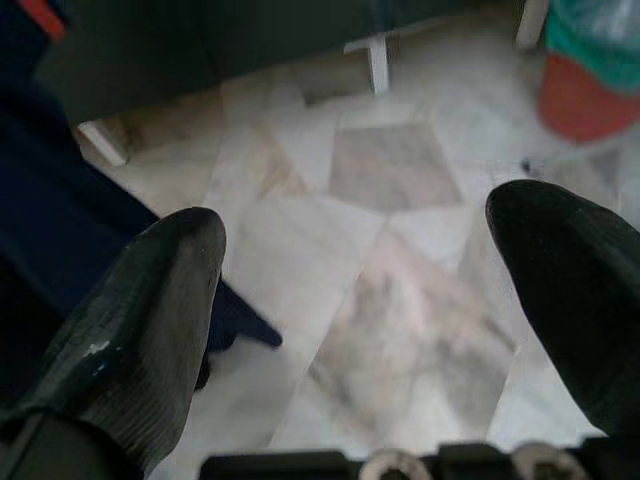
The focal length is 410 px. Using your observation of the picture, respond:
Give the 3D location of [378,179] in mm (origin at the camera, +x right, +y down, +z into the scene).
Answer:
(123, -125, 894)

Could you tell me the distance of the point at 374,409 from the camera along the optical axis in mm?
677

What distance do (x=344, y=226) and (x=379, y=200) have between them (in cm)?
9.5

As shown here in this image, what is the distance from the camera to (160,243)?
0.07 m

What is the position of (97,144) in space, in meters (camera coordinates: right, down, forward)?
(-0.564, -0.228, 1.001)

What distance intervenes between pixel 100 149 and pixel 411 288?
838mm

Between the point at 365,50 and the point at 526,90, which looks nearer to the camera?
the point at 526,90

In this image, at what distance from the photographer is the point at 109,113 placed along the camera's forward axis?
2.791 feet

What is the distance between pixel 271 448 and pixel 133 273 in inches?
28.11

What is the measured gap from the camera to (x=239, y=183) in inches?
38.08

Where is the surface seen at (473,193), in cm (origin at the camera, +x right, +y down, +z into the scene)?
(31.1, -8.7, 83.3)

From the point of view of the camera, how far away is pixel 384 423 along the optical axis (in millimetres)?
665

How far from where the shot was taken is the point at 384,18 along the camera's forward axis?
793 millimetres

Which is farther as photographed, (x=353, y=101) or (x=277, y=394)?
(x=353, y=101)

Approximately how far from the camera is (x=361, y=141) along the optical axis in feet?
3.13

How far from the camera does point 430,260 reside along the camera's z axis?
78.5 cm

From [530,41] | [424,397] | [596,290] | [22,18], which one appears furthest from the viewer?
[530,41]

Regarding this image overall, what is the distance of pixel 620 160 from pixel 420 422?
0.66 m

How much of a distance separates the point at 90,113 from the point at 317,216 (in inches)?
20.70

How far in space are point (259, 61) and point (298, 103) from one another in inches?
9.74

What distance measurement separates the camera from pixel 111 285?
62 mm

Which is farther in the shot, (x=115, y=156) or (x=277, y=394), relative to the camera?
(x=115, y=156)

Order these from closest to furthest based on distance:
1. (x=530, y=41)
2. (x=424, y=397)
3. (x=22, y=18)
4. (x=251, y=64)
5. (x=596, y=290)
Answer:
1. (x=596, y=290)
2. (x=22, y=18)
3. (x=424, y=397)
4. (x=251, y=64)
5. (x=530, y=41)
